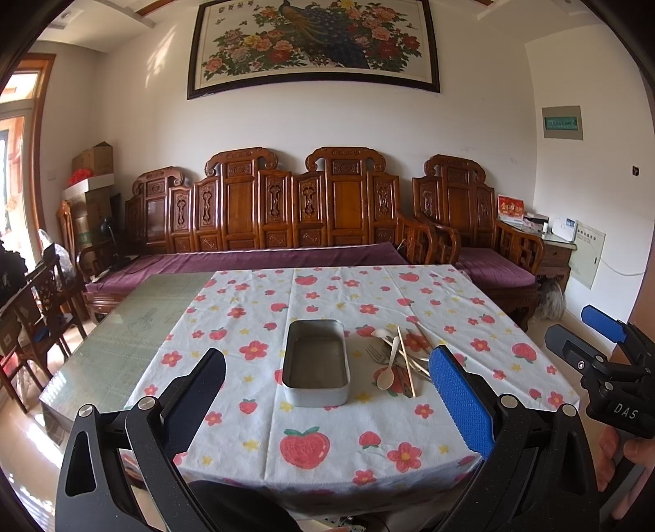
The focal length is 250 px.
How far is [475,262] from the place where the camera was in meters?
1.26

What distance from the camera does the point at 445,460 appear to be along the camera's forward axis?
29.0cm

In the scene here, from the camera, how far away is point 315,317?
2.246ft

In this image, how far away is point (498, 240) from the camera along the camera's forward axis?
154.5cm

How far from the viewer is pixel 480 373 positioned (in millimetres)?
453

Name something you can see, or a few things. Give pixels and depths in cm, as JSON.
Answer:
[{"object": "empty metal tin", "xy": [316, 364], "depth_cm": 51.8}, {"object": "metal fork", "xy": [377, 354], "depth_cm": 54.1}, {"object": "cream spoon", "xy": [387, 375], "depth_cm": 47.7}, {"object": "armchair", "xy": [471, 229], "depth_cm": 159.0}, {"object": "strawberry tablecloth", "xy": [328, 442], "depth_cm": 34.6}]

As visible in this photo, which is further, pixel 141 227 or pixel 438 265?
pixel 141 227

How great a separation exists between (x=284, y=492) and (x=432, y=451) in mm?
241

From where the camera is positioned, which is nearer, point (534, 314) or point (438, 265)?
point (438, 265)

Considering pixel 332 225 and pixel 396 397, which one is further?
pixel 332 225

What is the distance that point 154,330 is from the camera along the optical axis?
0.60m

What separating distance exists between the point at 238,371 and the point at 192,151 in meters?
1.66

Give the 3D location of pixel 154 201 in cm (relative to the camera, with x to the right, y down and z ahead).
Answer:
(-130.0, -57.9, 151.3)

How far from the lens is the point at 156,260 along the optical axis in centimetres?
142.7

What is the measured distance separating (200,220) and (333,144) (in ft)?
3.40

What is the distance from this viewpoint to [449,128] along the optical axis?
56.23 inches

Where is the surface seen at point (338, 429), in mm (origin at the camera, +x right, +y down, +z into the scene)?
(20, 254, 370)

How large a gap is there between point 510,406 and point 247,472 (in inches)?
15.10
